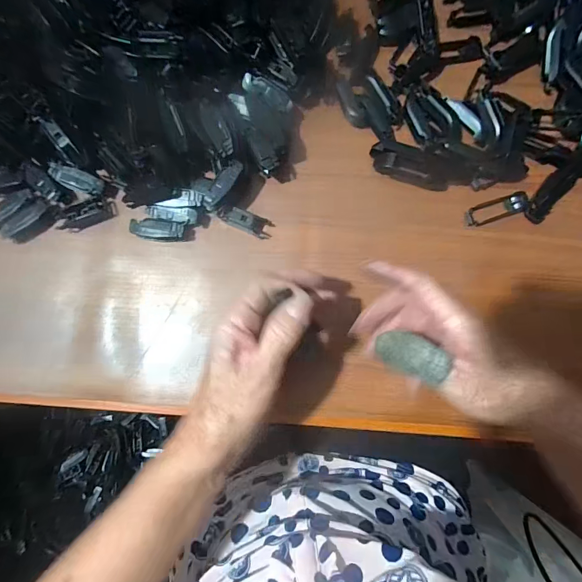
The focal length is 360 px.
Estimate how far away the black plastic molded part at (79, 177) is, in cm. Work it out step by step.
Opposite edges: (48, 168), (103, 191)
True span ≈ 5.5 cm
Apparent span = √((103 - 48)² + (191 - 168)²) = 60 px
Distance from the camera = focal length × true span / apparent span = 360 × 5.5 / 60 = 33.0 cm
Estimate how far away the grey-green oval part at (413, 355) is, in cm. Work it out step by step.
Opposite edges: (376, 337), (451, 371)
True span ≈ 5.1 cm
Apparent span = √((451 - 376)² + (371 - 337)²) = 82 px
Distance from the camera = focal length × true span / apparent span = 360 × 5.1 / 82 = 22.4 cm
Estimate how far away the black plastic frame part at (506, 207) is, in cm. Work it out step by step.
Opposite edges: (464, 220), (529, 199)
True span ≈ 6.3 cm
Apparent span = √((529 - 464)² + (220 - 199)²) = 68 px
Distance from the camera = focal length × true span / apparent span = 360 × 6.3 / 68 = 33.4 cm
